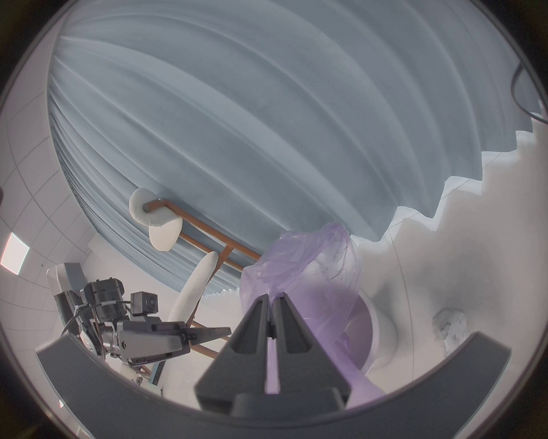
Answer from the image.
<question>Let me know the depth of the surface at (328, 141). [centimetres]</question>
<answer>30.6 centimetres</answer>
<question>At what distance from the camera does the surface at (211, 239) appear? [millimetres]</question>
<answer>727 millimetres</answer>
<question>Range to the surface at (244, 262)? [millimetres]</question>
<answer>799 millimetres</answer>
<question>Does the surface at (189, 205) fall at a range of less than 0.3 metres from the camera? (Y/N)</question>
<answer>N</answer>
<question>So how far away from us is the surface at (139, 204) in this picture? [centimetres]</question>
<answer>35.1 centimetres</answer>
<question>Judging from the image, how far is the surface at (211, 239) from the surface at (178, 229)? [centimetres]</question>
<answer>17.1 centimetres</answer>
